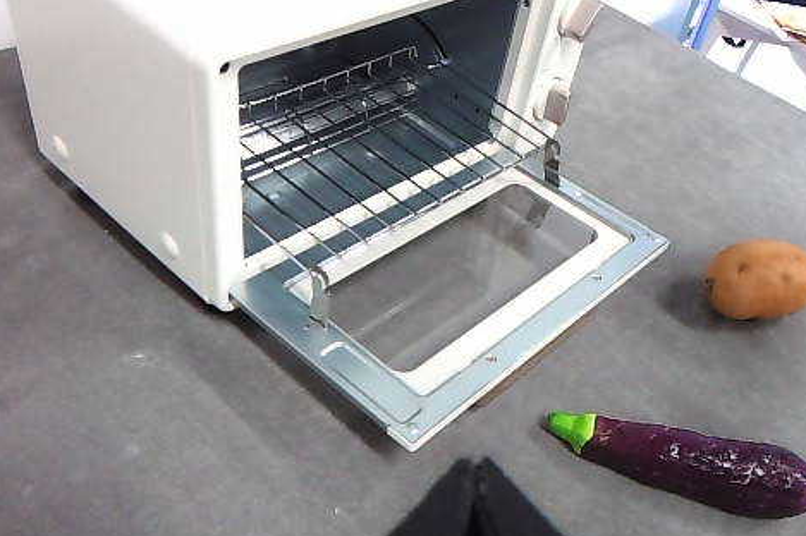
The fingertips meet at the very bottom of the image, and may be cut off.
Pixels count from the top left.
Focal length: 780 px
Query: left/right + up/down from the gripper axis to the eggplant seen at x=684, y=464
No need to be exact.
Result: Right by 0.13m and down by 0.17m.
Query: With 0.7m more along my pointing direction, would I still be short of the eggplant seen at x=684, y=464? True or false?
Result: False.
